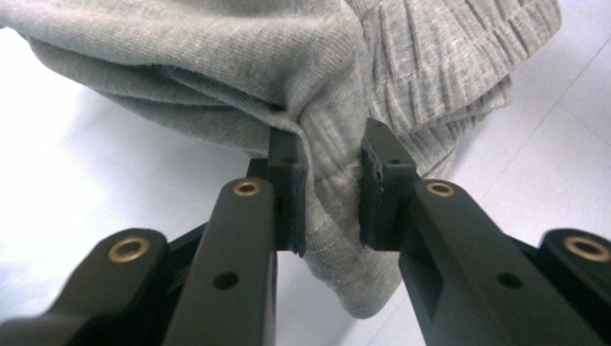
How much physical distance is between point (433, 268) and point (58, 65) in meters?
0.124

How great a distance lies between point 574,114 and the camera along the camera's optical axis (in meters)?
0.237

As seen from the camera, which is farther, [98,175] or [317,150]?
[98,175]

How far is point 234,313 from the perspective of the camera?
0.150 feet

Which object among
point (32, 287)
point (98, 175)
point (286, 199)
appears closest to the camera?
point (286, 199)

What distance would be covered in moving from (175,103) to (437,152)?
107 mm

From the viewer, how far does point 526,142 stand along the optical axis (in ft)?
0.727

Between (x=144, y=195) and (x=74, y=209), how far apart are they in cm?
3.5

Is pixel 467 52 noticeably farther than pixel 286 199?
Yes

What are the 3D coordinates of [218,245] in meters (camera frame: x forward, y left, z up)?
(0.058, 0.016, -0.014)

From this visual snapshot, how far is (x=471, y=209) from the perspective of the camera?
0.069 m

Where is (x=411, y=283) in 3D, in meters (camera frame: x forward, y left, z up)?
(0.081, -0.028, -0.029)

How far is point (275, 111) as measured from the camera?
9.4 cm

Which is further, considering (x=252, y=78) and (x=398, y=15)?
(x=398, y=15)

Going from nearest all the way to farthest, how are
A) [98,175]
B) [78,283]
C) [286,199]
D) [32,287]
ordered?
[78,283]
[286,199]
[32,287]
[98,175]

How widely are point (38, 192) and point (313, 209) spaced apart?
0.158 m

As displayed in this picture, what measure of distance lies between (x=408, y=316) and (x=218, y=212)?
5.70 inches

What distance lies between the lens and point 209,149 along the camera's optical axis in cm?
18.6

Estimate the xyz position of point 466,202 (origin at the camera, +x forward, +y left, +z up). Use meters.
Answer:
(0.071, -0.037, -0.007)

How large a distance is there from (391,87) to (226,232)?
84 mm

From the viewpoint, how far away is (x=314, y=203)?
0.093 meters

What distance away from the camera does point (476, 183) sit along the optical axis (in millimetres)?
204

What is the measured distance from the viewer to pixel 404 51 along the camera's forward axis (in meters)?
0.113
